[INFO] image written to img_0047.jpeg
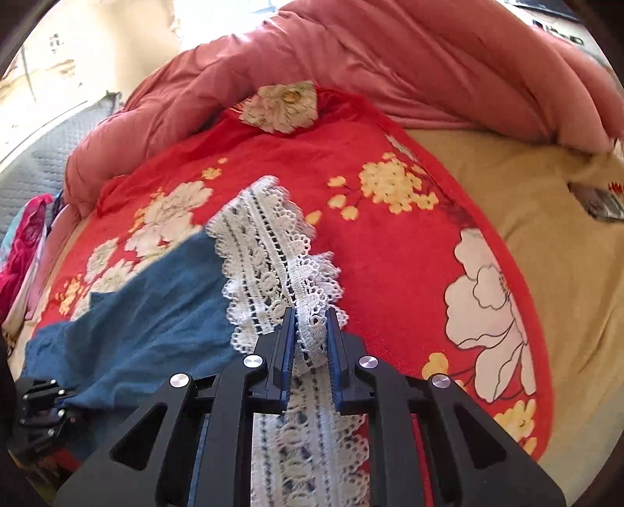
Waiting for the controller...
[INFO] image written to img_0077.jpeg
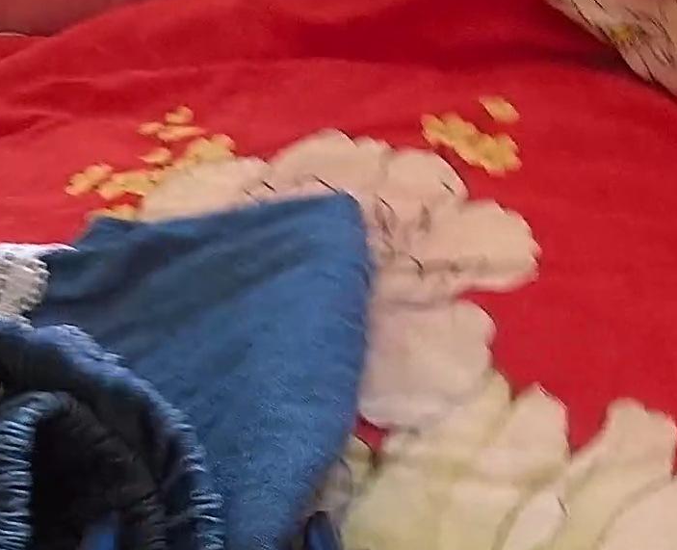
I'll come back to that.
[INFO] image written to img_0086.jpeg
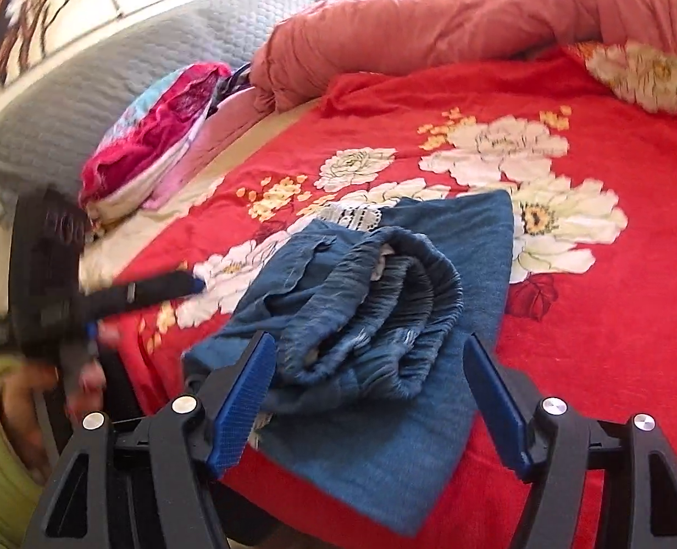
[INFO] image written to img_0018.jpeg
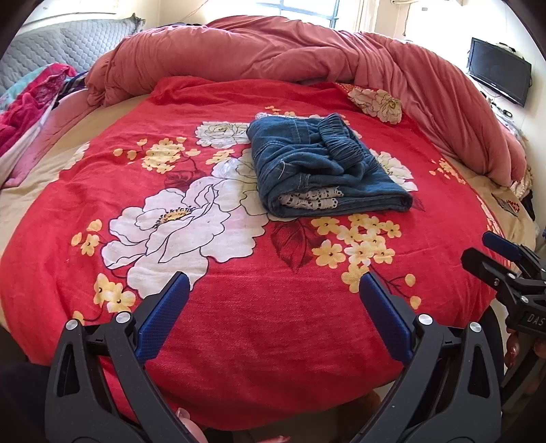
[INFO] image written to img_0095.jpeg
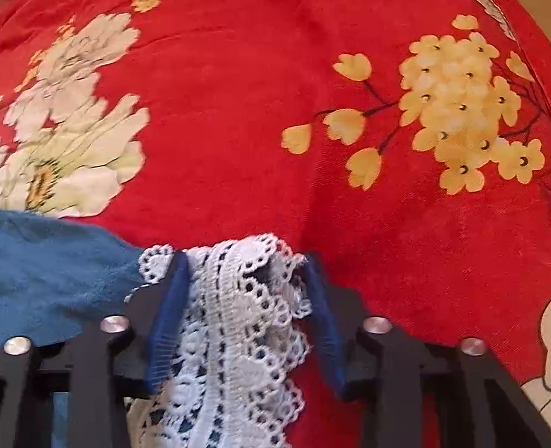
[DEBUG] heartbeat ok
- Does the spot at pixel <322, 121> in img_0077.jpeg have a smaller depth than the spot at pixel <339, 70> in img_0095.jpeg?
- no
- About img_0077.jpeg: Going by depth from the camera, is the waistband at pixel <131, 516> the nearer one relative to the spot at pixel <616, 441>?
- yes
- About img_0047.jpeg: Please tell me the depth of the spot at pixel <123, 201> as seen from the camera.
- 45.6 cm
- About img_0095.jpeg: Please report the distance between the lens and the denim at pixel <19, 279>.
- 13.3 cm
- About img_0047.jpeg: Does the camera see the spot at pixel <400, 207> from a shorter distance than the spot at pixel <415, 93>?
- yes
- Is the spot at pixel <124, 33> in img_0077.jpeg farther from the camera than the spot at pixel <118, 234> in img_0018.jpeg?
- yes
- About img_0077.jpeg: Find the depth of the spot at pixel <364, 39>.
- 33.7 cm
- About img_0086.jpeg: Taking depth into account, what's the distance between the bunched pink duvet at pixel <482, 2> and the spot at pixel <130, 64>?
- 116.5 cm
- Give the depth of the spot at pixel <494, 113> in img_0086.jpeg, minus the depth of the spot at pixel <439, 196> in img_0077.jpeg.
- 16.6 cm
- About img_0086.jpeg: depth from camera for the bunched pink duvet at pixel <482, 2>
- 42.7 cm
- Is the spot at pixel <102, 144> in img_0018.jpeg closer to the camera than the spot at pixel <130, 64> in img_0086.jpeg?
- yes
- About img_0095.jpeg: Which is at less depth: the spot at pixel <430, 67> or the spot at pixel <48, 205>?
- the spot at pixel <430, 67>
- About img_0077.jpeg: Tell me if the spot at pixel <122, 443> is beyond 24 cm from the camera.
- no
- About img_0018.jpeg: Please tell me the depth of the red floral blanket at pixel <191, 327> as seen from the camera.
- 11.6 cm
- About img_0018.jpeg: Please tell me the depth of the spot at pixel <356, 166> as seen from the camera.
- 21.7 cm
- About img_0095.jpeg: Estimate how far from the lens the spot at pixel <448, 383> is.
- 6.8 cm
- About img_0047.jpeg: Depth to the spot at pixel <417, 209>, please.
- 17.8 cm
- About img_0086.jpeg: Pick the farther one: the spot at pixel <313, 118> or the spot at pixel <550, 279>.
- the spot at pixel <313, 118>
